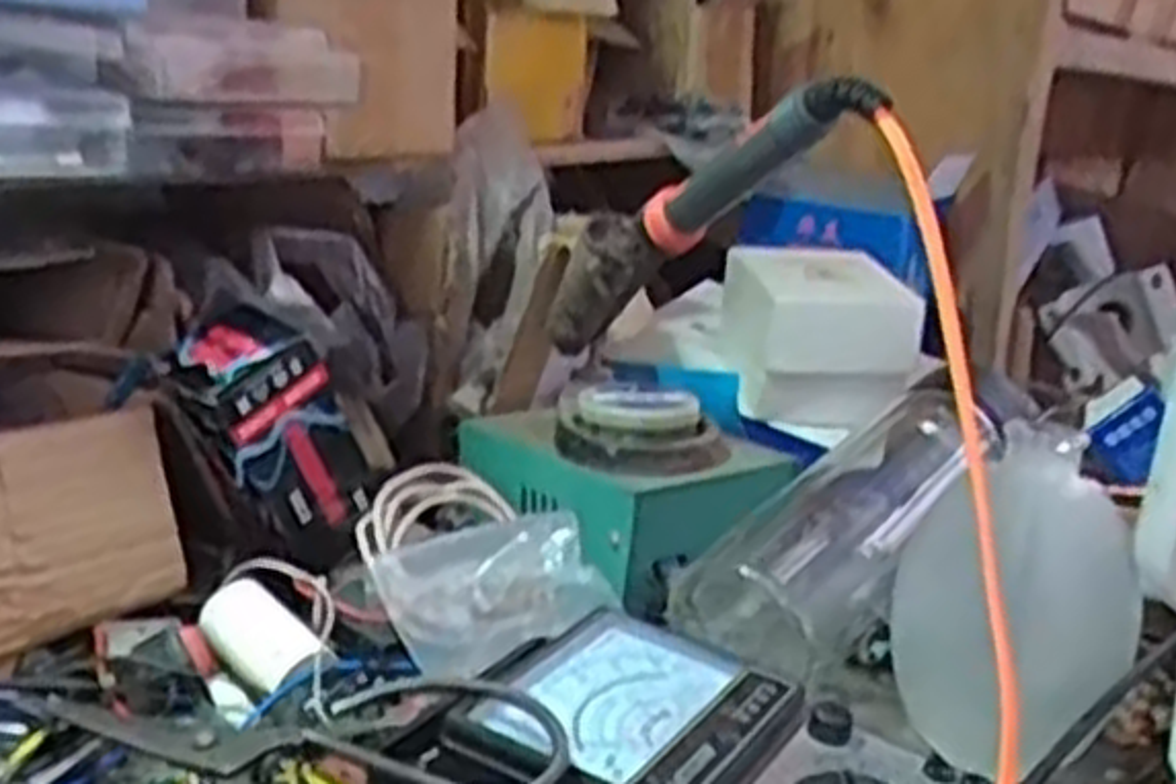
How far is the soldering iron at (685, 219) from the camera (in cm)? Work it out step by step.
Edge pixels: (548, 335), (866, 80)
Actual size across the line of sight: about 16.6 cm
Size in pixels = sqrt((866 - 548)^2 + (335 - 80)^2) = 408 px
Focal length: about 1440 px
Distance = focal length * actual size / size in pixels = 1440 * 16.6 / 408 = 58.6 cm
